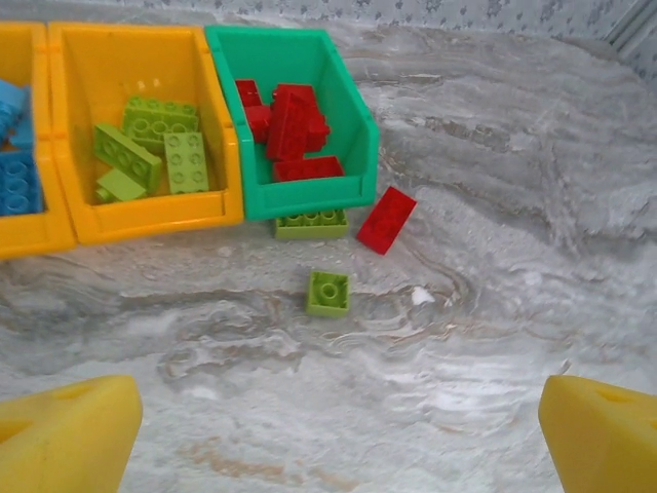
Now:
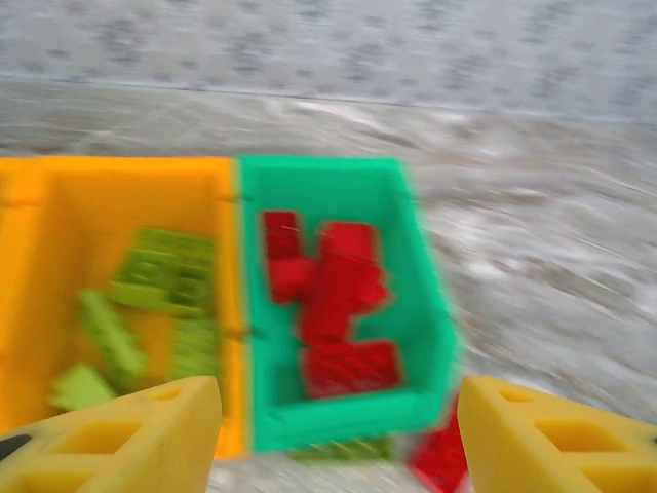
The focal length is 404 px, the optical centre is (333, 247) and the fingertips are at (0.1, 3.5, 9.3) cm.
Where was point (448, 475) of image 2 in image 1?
[384, 238]
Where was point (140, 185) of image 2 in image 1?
[131, 47]
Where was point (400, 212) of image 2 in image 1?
[331, 62]
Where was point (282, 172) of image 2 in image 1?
[241, 37]
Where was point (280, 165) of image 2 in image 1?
[239, 32]
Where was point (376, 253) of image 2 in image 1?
[315, 102]
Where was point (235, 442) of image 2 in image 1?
[236, 208]
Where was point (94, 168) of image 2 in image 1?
[95, 30]
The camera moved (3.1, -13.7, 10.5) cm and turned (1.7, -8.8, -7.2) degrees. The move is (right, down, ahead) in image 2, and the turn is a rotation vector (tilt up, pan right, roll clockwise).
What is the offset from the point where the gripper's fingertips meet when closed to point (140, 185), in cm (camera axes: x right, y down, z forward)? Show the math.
Match in image 1: (131, 47)
Lens distortion: small
With the camera's turn undone = (131, 47) rotated by (-1.7, 8.8, 7.2) degrees = (229, 54)
Shift in y = 54 - 185 = -131 px
Pixels from centre = 54 - 247 = -193 px
Depth = (focal length * move down - pixels from centre * move ahead) / shift = (404 * (-13.7) - (-193) * 10.5) / (-131) = (-5534.8 - (-2026.5)) / (-131) = -3508.3 / (-131) = 26.8 cm
Right of the camera = (x - centre x) * depth / focal length = (140 - 333) * 26.8 / 404 = -12.8 cm
Down from the camera = (y - centre y) * depth / focal length = (185 - 247) * 26.8 / 404 = -4.1 cm
From the fingertips = (right, down, depth) - fingertips = (-12.8, -4.1, 26.8) - (0.1, 3.5, 9.3) = (-12.9, -7.6, 17.5) cm
If I closed now, would that point be between the fingertips? no
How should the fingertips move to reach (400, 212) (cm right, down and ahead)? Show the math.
Match in image 1: (331, 62)
Lens distortion: small
With the camera's turn undone = (331, 62) rotated by (-1.7, 8.8, 7.2) degrees = (416, 79)
Shift in y = 79 - 212 = -133 px
Pixels from centre = 79 - 247 = -168 px
Depth = (focal length * move down - pixels from centre * move ahead) / shift = (404 * (-13.7) - (-168) * 10.5) / (-133) = (-5534.8 - (-1764)) / (-133) = -3770.8 / (-133) = 28.4 cm
Right of the camera = (x - centre x) * depth / focal length = (400 - 333) * 28.4 / 404 = 4.7 cm
Down from the camera = (y - centre y) * depth / focal length = (212 - 247) * 28.4 / 404 = -2.5 cm
From the fingertips = (right, down, depth) - fingertips = (4.7, -2.5, 28.4) - (0.1, 3.5, 9.3) = (4.6, -6.0, 19.1) cm
If I closed now, would that point be between the fingertips? no
